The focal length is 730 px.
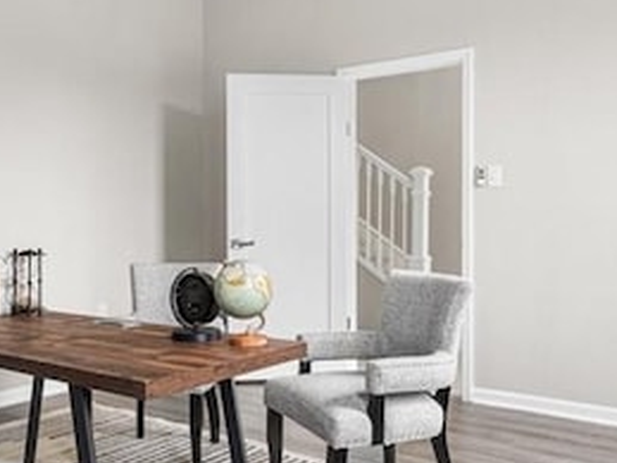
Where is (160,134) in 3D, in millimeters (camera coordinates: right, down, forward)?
(-1040, -673, 5012)

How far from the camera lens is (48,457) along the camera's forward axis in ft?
10.1

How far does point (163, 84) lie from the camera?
5.04 m

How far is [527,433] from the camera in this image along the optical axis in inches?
142

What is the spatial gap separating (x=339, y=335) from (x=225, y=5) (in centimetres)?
329

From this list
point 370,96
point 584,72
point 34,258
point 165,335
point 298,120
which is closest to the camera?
point 165,335

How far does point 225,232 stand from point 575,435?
8.65 feet

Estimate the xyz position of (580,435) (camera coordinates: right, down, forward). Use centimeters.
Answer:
(127, 96, 358)

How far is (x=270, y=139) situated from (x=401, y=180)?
3.69ft

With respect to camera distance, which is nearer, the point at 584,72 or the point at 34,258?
the point at 34,258

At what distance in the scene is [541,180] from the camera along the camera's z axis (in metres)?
3.96

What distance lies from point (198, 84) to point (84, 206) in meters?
1.41

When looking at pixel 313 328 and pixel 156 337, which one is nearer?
pixel 156 337

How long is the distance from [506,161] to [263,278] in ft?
8.02

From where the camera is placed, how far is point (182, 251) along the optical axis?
5.18 m

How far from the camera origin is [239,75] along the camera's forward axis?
4771mm

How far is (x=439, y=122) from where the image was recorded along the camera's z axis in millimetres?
6445

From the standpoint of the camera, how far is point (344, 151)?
15.7ft

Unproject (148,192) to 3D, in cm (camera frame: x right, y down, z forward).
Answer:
(-110, -27, 491)

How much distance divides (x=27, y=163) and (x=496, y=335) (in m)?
2.81

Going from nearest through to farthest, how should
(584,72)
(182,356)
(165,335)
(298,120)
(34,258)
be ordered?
1. (182,356)
2. (165,335)
3. (34,258)
4. (584,72)
5. (298,120)

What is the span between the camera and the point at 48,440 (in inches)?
131

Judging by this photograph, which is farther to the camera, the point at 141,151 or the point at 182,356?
the point at 141,151
